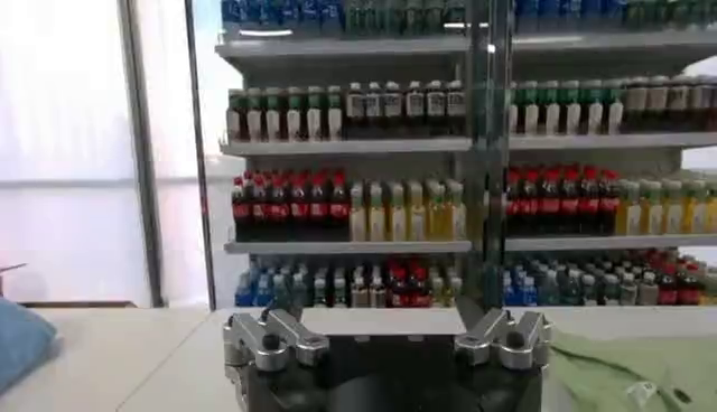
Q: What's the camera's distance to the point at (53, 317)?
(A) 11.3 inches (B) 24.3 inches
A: (B) 24.3 inches
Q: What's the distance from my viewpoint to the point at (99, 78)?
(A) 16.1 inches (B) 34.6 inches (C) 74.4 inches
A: (C) 74.4 inches
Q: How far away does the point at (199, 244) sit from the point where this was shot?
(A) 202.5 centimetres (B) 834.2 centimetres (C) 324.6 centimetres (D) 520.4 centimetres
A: (A) 202.5 centimetres
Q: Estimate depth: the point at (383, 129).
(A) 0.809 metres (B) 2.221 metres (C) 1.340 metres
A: (C) 1.340 metres
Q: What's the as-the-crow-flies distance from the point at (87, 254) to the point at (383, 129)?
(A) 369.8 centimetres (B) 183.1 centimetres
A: (B) 183.1 centimetres
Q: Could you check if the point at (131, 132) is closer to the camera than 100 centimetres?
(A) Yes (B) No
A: (B) No
